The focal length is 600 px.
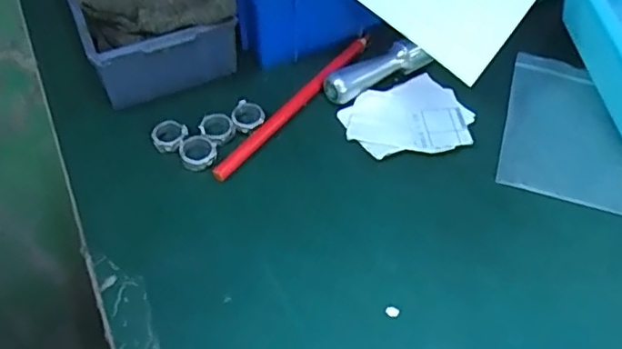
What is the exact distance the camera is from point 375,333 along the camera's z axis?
1.044 feet

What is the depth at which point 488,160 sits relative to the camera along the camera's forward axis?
1.255 feet

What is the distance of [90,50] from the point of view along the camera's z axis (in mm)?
352

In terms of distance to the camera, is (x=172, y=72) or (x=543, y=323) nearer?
(x=543, y=323)

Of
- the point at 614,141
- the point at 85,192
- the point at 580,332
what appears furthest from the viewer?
the point at 614,141

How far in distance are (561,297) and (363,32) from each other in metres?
0.228

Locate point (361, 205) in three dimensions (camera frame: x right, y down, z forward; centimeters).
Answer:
(3.1, 1.9, 36.2)

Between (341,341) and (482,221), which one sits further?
(482,221)

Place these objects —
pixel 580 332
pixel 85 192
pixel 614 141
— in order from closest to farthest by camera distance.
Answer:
pixel 580 332 < pixel 85 192 < pixel 614 141

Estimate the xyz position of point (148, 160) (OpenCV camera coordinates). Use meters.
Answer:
(-0.101, -0.009, 0.371)

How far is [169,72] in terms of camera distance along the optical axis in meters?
0.387

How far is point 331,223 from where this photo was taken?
0.355m

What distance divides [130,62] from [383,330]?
217mm

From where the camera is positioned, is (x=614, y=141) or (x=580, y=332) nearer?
(x=580, y=332)

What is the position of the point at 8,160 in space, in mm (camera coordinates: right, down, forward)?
(-658, -31, 1300)

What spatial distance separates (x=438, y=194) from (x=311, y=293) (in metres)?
0.102

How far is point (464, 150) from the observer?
0.385 metres

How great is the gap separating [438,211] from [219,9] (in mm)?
181

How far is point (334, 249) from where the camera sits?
0.345m

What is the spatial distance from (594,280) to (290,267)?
0.170 m

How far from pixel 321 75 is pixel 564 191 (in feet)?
0.568

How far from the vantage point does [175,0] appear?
1.226 ft

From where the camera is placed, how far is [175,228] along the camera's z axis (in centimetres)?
34.7
